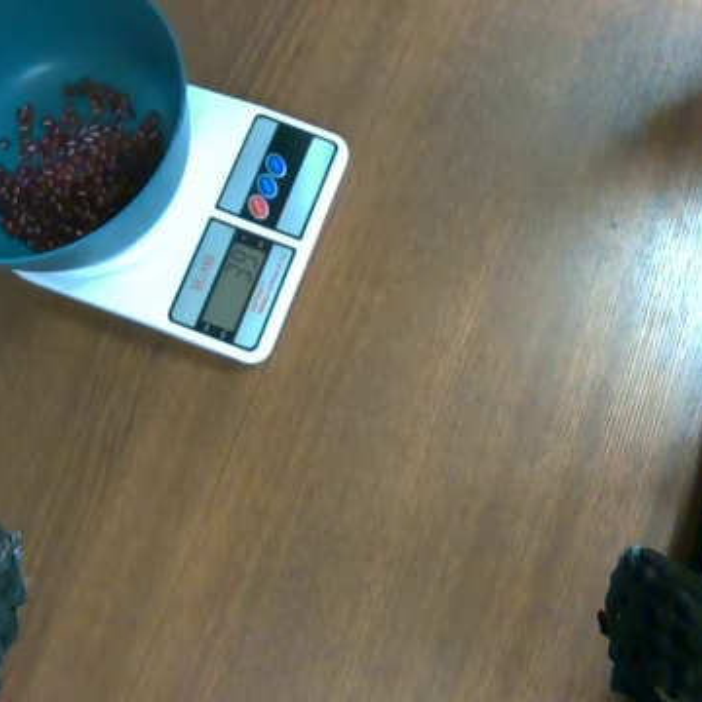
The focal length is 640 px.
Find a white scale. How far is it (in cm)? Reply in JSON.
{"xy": [203, 279], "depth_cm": 37.5}
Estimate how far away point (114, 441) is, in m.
0.379
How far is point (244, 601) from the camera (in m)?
0.354
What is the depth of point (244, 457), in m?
0.371
